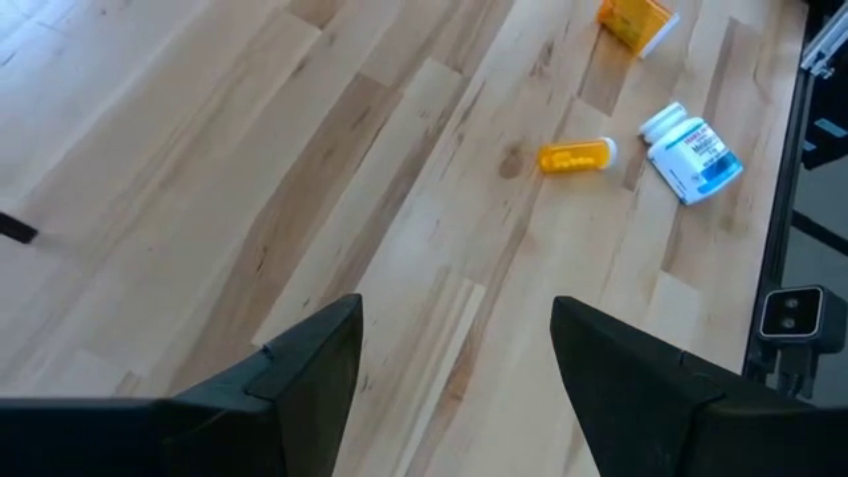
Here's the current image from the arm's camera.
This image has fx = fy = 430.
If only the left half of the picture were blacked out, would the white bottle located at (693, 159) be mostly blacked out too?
No.

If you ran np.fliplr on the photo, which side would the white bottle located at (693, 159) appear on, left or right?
Left.

